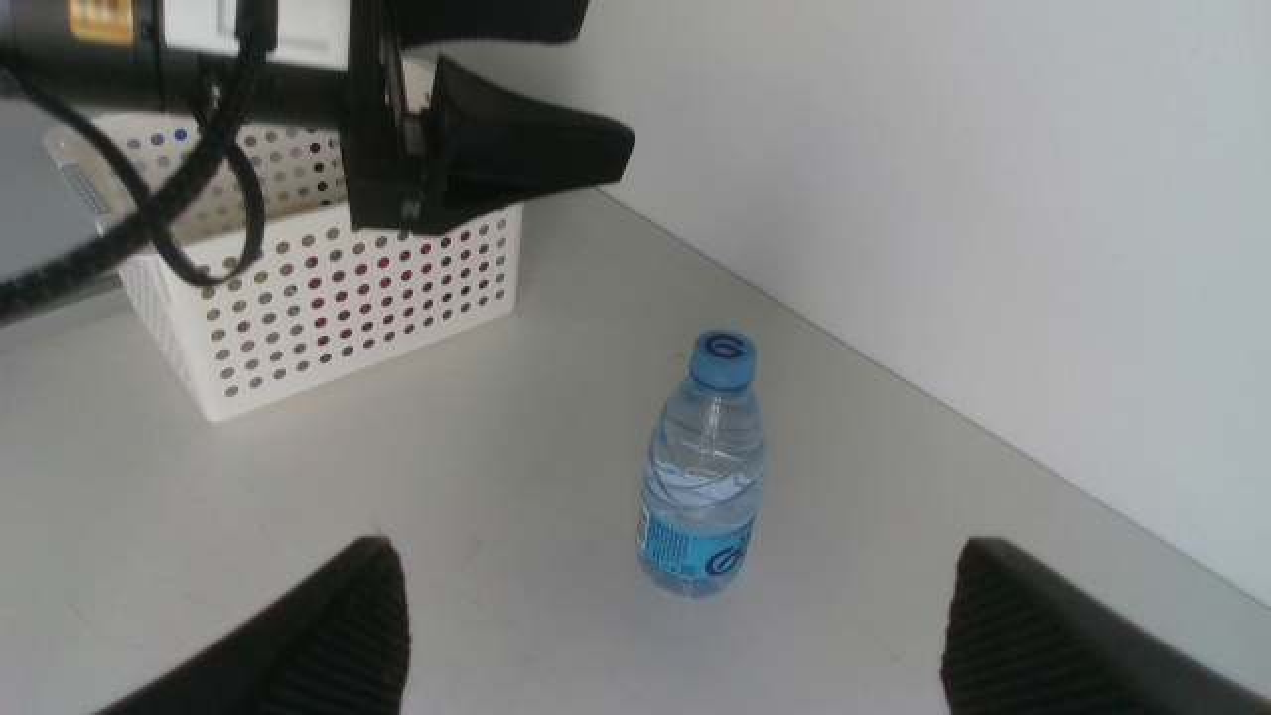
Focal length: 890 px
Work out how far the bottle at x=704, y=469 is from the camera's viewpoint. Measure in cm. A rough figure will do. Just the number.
46
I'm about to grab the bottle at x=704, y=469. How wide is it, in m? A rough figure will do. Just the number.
0.06
